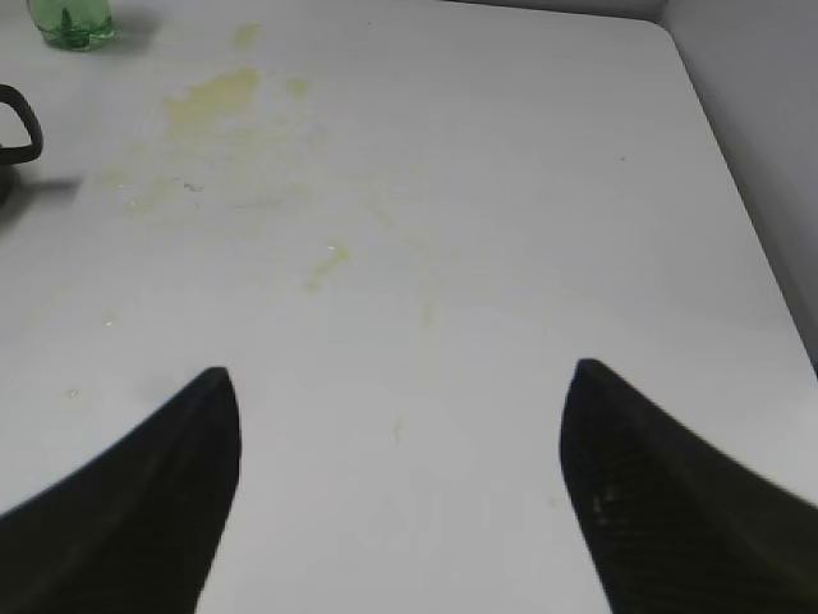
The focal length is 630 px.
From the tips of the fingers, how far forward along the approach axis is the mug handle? about 29.5 centimeters
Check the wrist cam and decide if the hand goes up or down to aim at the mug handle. up
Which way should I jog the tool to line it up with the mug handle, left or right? left
